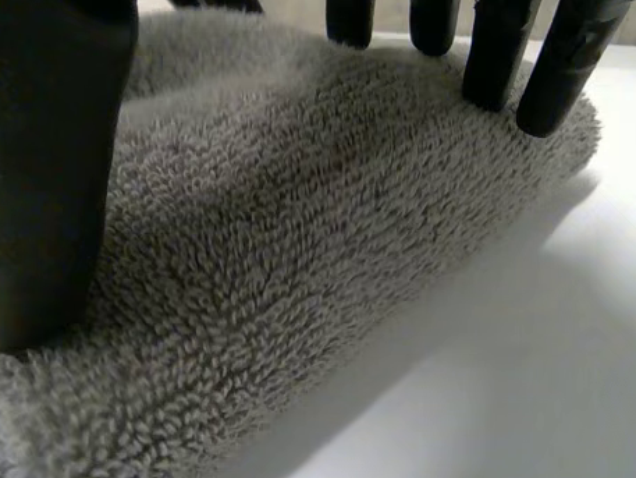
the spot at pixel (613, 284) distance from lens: 22.3cm
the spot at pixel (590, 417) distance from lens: 17.1cm
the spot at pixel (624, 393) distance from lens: 17.7cm
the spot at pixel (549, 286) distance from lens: 22.5cm
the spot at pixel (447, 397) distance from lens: 18.2cm
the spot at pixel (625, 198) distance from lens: 28.6cm
